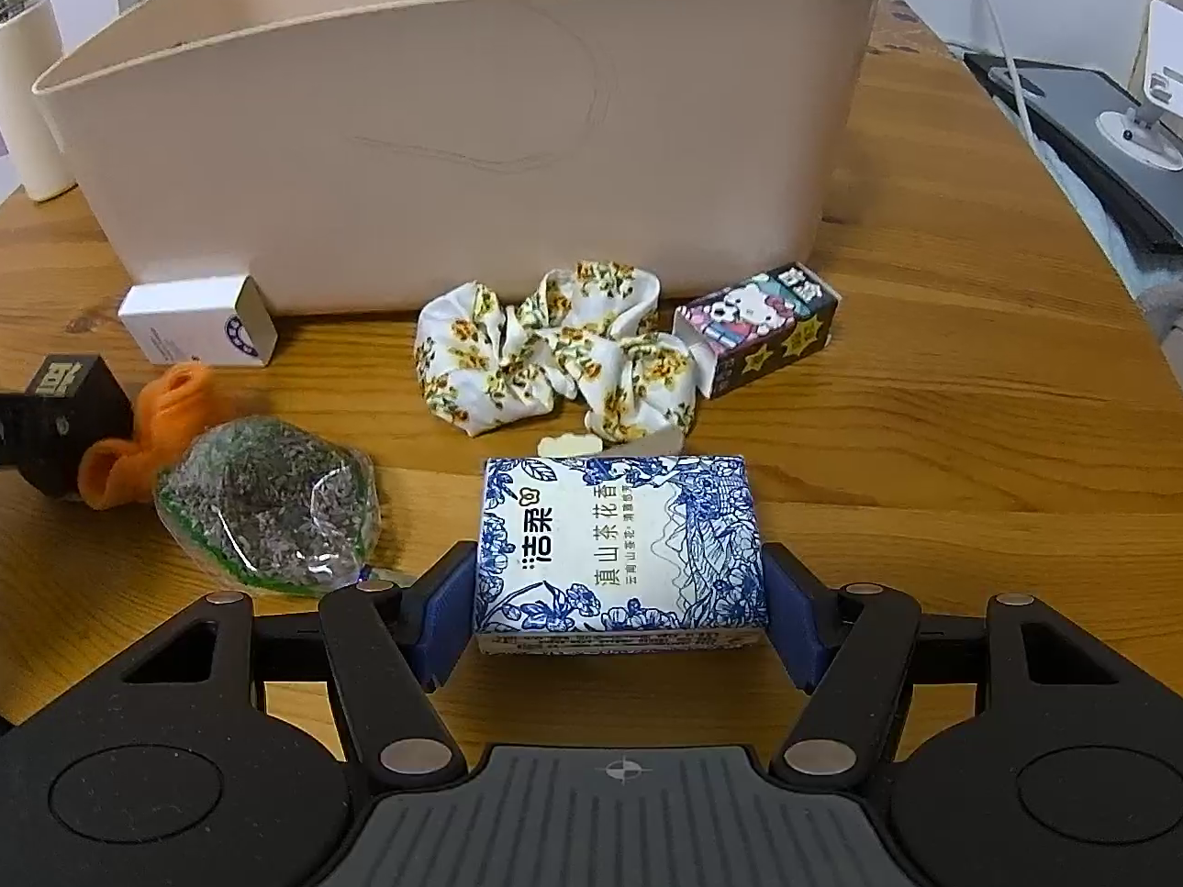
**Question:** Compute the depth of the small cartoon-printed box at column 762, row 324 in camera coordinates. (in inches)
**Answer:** 8.1 inches

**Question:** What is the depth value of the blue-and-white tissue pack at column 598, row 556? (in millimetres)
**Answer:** 132 millimetres

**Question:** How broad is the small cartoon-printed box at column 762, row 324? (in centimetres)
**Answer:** 3.0 centimetres

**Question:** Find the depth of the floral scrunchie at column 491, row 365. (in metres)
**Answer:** 0.206 metres

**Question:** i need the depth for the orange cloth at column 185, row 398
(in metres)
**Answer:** 0.178 metres

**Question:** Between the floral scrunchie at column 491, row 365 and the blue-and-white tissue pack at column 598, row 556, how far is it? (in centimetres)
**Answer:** 9.2 centimetres

